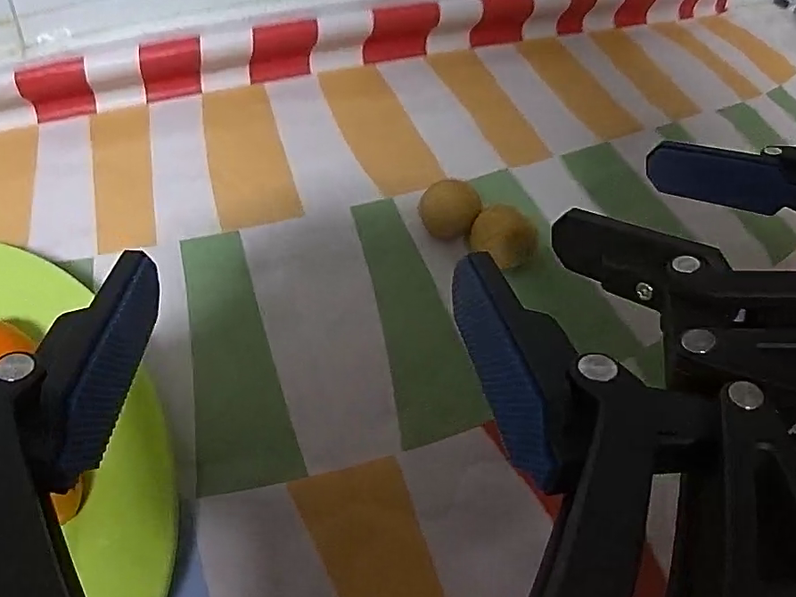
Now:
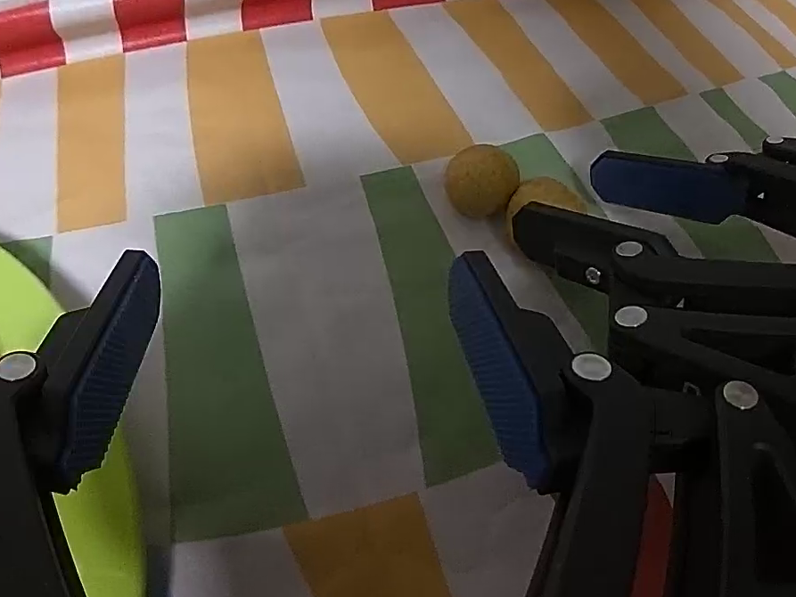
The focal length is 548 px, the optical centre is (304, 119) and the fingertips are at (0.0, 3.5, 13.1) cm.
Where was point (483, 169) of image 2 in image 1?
[451, 199]
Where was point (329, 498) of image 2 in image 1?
[323, 459]
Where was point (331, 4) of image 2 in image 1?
[326, 60]
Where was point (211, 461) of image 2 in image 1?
[230, 429]
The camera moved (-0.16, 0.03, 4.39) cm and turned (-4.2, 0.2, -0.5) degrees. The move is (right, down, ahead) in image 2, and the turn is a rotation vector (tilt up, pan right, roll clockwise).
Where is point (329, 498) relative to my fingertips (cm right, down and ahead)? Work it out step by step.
Same point in image 1: (323, 459)
Lens distortion: too large to triangulate
Depth by eye ≈ 12.0 cm
Right of the camera ≈ 0.7 cm
Down from the camera ≈ 10.0 cm
From the fingertips = (right, down, depth) - fingertips = (0.7, 10.0, 12.0) - (0.0, 3.5, 13.1) = (0.7, 6.5, -1.1) cm
If I closed now, would that point be between the fingertips? no
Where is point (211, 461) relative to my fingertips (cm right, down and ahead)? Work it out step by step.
Same point in image 1: (230, 429)
Lens distortion: large, but it has little effect on this depth
With the camera's turn undone = (230, 429) rotated by (4.2, -0.2, 0.5) degrees = (228, 377)
Disparity in y = 377 - 461 = -84 px
Pixels from centre = 377 - 119 = 258 px
Depth = (focal length * move down - pixels from centre * move ahead) / disparity = (548 * 0.03 - 258 * 4.39) / (-84) = (16.44 - 1132.62) / (-84) = -1116.18 / (-84) = 13.3 cm
Right of the camera ≈ -2.6 cm
Down from the camera ≈ 9.8 cm
From the fingertips = (right, down, depth) - fingertips = (-2.6, 9.8, 13.3) - (0.0, 3.5, 13.1) = (-2.6, 6.3, 0.2) cm
If I closed now, would that point be between the fingertips? no
